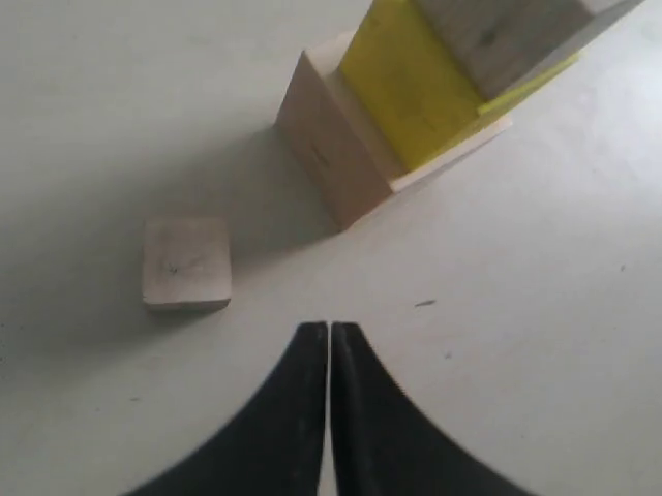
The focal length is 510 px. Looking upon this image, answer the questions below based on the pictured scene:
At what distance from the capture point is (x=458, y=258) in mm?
317

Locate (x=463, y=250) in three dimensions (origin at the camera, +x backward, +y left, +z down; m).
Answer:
(-0.319, -0.085, 0.016)

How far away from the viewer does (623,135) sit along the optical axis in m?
0.380

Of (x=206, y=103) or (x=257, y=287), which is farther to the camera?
(x=206, y=103)

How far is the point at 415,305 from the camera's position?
301 mm

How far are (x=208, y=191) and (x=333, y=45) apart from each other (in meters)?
0.107

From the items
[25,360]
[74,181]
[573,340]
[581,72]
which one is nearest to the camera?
[25,360]

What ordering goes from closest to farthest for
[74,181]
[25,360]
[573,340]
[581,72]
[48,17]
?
1. [25,360]
2. [74,181]
3. [48,17]
4. [573,340]
5. [581,72]

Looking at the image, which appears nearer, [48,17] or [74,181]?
[74,181]

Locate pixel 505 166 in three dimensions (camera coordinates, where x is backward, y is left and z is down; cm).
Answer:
(-34.5, -11.9, -3.9)

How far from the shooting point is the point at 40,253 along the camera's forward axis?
10.03 inches

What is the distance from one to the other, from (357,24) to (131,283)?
0.219 meters

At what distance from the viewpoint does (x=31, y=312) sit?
0.247m

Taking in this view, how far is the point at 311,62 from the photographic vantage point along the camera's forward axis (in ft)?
0.770

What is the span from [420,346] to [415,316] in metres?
0.017

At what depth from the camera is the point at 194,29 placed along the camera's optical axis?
1.020 feet

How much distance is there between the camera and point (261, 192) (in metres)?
0.294

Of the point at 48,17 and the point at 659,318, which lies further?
the point at 659,318

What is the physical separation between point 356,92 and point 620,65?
279 mm

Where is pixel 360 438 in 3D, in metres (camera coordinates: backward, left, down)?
(-0.071, -0.004, 0.030)

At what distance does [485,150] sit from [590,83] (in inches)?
4.51

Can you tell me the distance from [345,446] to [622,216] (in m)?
0.345

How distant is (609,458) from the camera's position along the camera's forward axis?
309 millimetres
